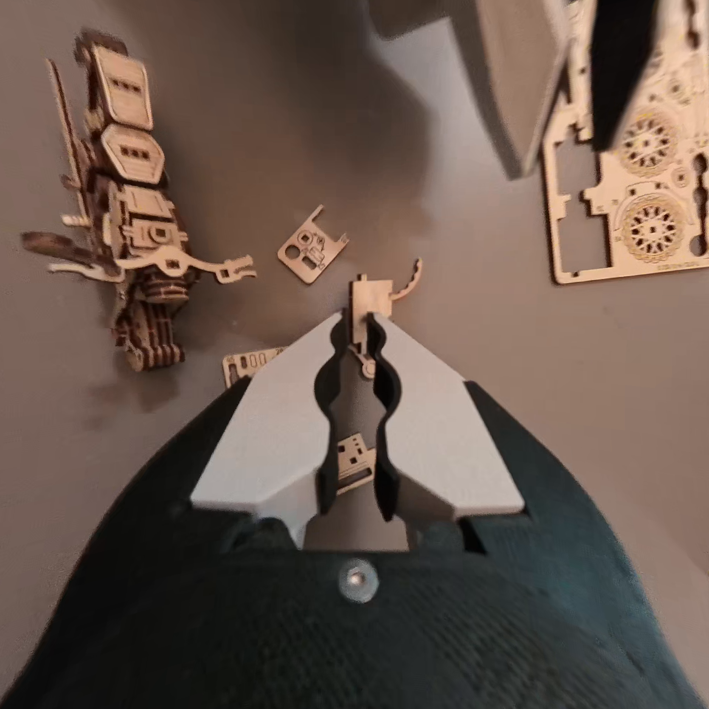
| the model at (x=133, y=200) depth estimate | 12 centimetres. |
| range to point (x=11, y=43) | 15 centimetres. |
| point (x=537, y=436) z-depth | 18 centimetres. |
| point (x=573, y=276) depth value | 17 centimetres. |
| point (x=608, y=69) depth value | 8 centimetres. |
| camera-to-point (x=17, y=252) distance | 16 centimetres. |
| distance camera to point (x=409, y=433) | 8 centimetres. |
